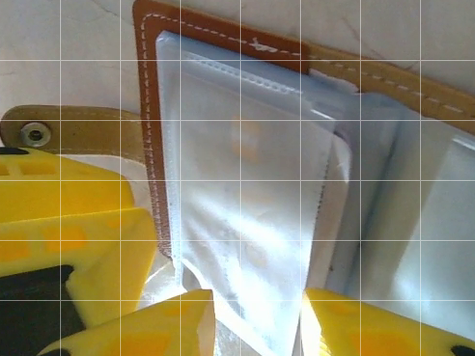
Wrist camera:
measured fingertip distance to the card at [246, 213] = 2.5 cm
